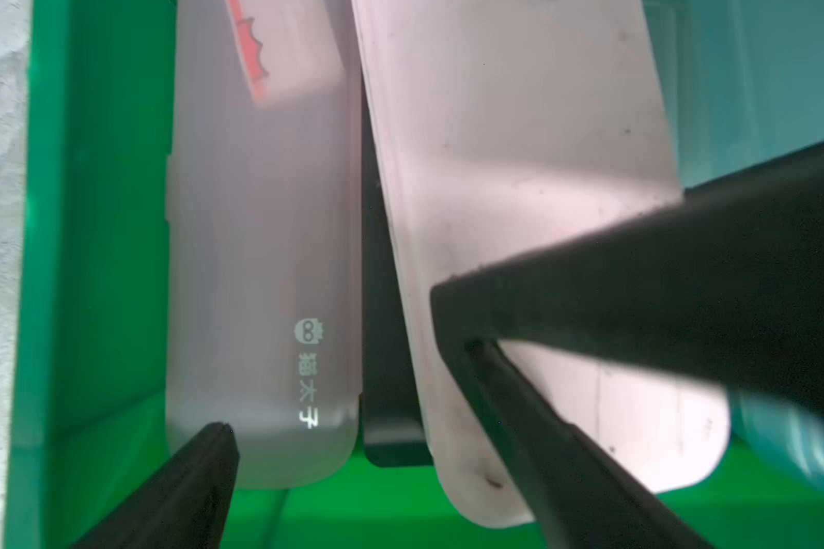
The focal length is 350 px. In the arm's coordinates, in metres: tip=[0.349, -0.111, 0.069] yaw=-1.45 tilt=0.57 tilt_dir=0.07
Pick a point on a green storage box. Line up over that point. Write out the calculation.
Green storage box: pixel (90, 449)
Going straight down, the gripper lands at: (387, 397)
Gap right in the picture ≈ -0.090 m
Gap up in the picture ≈ -0.007 m
Picture right, in the arm's axes = (cos(yaw), sin(yaw)) = (cos(-1.45), sin(-1.45)) = (0.121, -0.993)
Picture up, in the arm's axes = (-sin(yaw), cos(yaw)) = (0.993, 0.121)
Move = gap right × picture right + gap up × picture up = -0.090 × (0.121, -0.993) + (-0.007) × (0.993, 0.121) = (-0.018, 0.089) m
New position = tip + move = (0.349, -0.111) + (-0.018, 0.089) = (0.331, -0.022) m
Length of the move = √((-0.018)² + 0.089²) = 0.091 m
Lined up before moving (within 0.02 m)? 0.091 ≥ 0.02, so no
